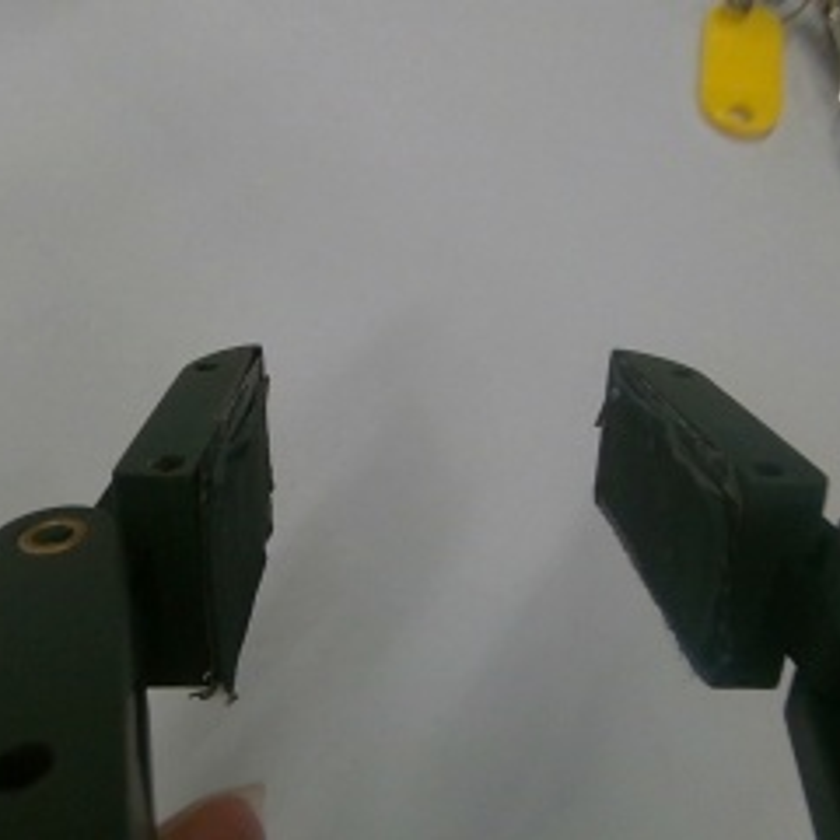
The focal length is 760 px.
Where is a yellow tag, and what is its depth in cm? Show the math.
Location: (740, 82)
Opposite edges: (701, 71), (782, 71)
Size in pixels = 782 − 701 = 81 px
True size ≈ 2.3 cm
Depth = focal length × true size ÷ size in pixels = 760 × 2.3 ÷ 81 = 21.6 cm
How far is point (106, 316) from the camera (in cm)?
15.9
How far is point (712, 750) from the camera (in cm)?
14.5
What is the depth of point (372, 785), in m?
0.14
